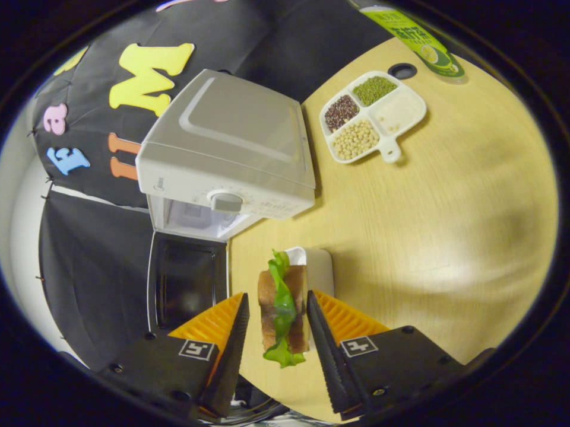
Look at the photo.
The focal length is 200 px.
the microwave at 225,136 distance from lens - 0.214 m
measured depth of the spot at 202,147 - 0.190 m
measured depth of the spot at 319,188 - 0.289 m
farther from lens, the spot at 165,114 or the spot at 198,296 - the spot at 198,296
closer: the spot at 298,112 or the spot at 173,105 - the spot at 173,105
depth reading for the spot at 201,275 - 0.476 m
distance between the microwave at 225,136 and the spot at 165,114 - 0.092 m
